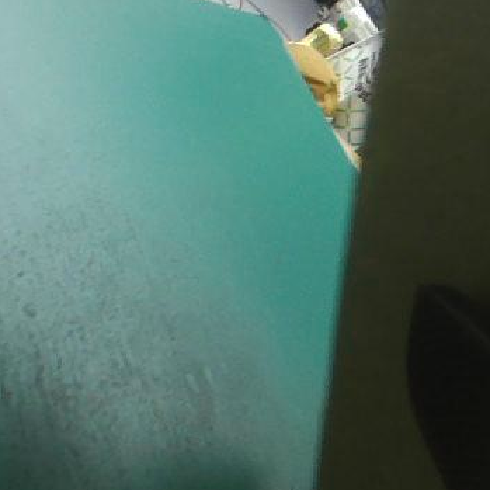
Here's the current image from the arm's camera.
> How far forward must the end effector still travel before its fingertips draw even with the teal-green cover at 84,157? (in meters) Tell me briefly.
That'd be 0.421 m.
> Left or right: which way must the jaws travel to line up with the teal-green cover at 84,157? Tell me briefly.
From what I can see, left.
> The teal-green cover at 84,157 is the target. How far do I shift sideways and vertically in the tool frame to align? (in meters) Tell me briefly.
It's 0.068 m left and 0.122 m down.
